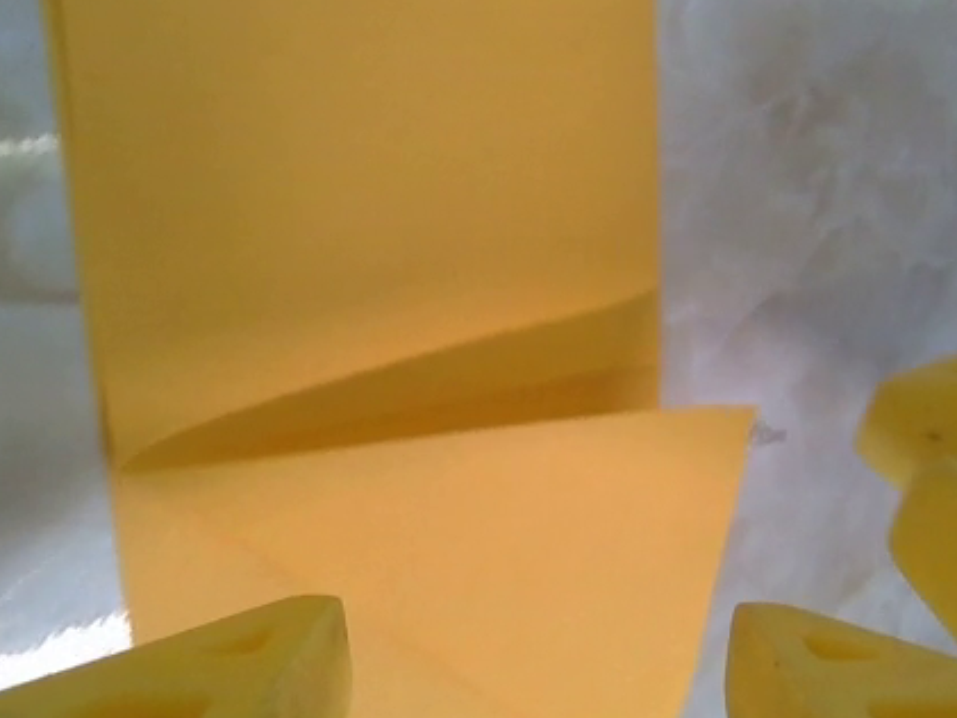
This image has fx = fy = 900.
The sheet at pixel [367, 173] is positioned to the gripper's left.
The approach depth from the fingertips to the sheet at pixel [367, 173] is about 2 inches.
